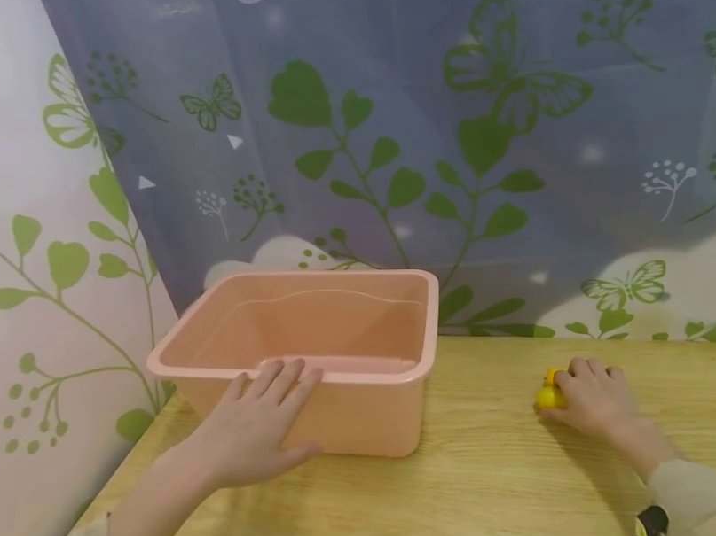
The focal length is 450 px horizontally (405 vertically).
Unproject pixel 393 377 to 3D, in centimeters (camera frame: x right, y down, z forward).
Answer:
(3.8, 12.8, 47.1)

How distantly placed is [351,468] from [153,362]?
0.266 metres

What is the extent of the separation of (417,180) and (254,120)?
224mm

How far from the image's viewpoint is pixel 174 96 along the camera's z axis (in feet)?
1.920

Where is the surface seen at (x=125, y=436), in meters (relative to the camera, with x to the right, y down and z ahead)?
(-0.303, 0.245, 0.610)

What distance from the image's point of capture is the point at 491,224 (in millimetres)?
599

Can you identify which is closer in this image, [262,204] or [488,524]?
[488,524]

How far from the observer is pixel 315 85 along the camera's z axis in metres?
0.527

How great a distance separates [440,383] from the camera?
0.641m

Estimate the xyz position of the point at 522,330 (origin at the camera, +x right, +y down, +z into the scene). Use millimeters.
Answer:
(260, 109, 697)

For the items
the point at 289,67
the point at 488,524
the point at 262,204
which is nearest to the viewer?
the point at 488,524

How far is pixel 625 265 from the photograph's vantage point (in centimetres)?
59.8

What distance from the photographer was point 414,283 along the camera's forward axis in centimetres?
61.3

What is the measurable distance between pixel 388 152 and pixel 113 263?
1.266 feet

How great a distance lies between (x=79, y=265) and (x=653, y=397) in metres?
0.750

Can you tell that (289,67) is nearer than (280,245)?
Yes

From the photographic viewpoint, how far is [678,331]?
2.110 feet

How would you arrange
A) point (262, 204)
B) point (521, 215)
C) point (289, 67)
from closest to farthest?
point (289, 67) < point (521, 215) < point (262, 204)

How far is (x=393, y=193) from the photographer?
591 millimetres

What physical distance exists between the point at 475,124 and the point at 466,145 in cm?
3.1

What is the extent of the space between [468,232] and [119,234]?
461 millimetres

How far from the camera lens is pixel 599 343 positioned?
66.8 centimetres

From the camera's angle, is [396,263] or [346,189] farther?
[396,263]
